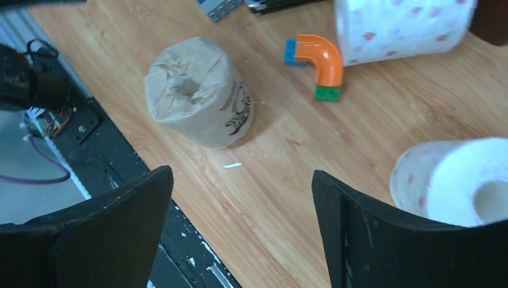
Of the tan paper-wrapped roll seen at (198,94) and the orange curved brick, the shallower in depth is the tan paper-wrapped roll.
Width-wise, the tan paper-wrapped roll seen at (198,94) comes in at 14.1 cm.
Taking depth into account, the white roll seen at (389,29) and the tan paper-wrapped roll seen at (198,94) are 21.0 cm apart.
